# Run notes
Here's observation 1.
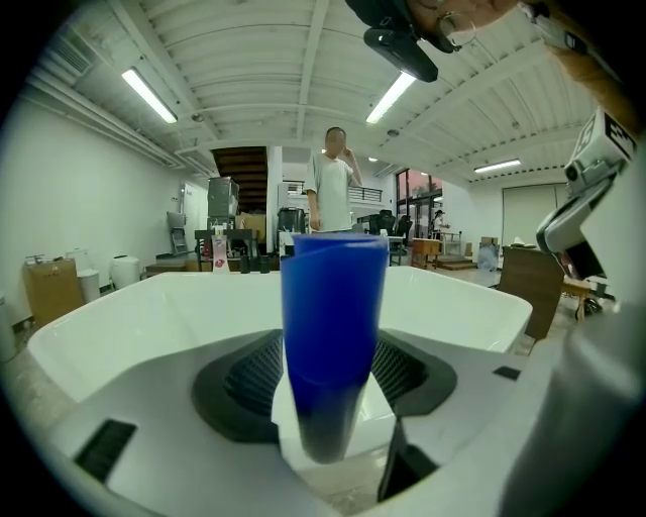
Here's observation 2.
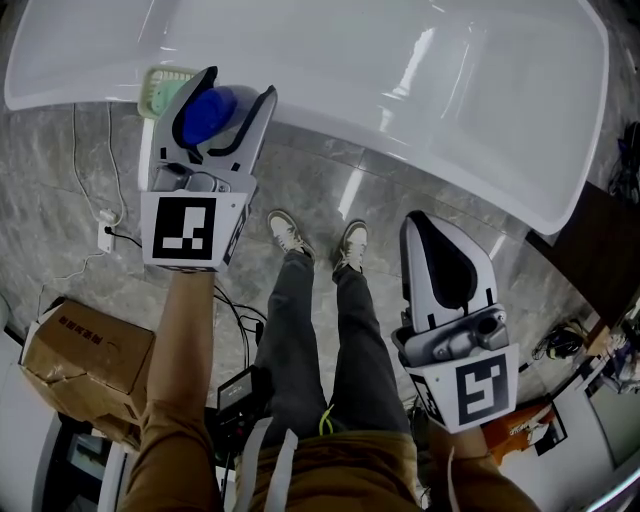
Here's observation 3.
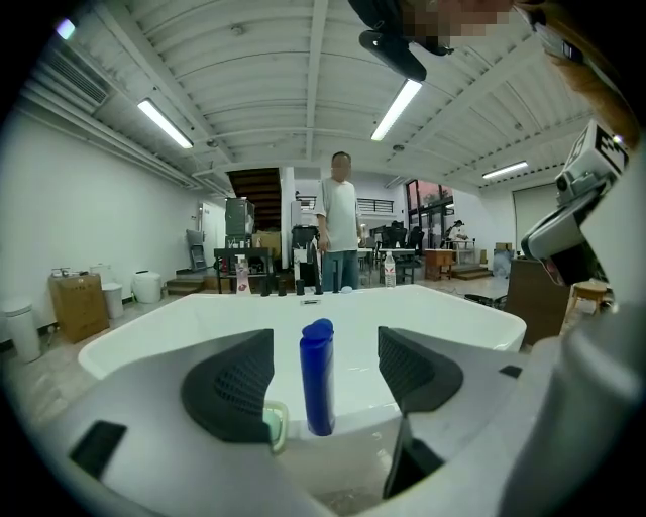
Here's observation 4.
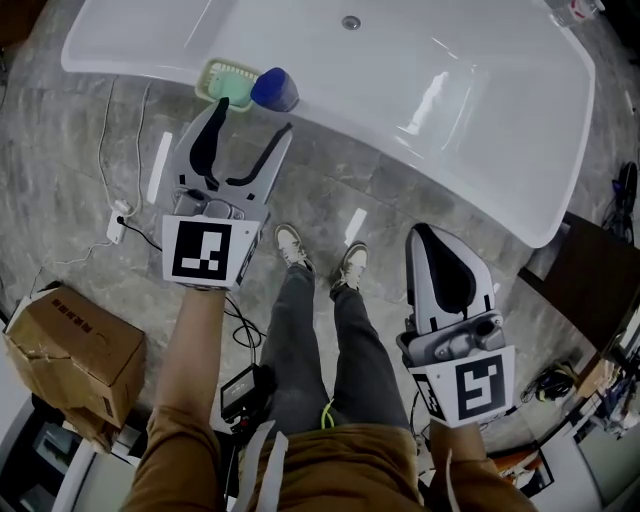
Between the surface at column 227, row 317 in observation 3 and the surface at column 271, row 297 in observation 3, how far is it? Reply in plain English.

In the real scene, the surface at column 271, row 297 in observation 3 and the surface at column 227, row 317 in observation 3 are separated by 1 ft, point to point.

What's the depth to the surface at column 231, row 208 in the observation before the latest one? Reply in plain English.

Looking through the camera, the surface at column 231, row 208 in the observation before the latest one is about 10 ft away.

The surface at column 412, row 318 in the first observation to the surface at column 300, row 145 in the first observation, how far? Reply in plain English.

In the real scene, the surface at column 412, row 318 in the first observation and the surface at column 300, row 145 in the first observation are separated by 11 ft, point to point.

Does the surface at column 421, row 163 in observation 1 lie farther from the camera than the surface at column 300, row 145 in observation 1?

yes

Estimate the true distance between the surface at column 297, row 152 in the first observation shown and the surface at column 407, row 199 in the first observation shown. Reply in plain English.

As the crow flies, the surface at column 297, row 152 in the first observation shown to the surface at column 407, row 199 in the first observation shown is 19 ft.

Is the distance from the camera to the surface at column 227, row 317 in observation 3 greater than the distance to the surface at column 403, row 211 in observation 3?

no

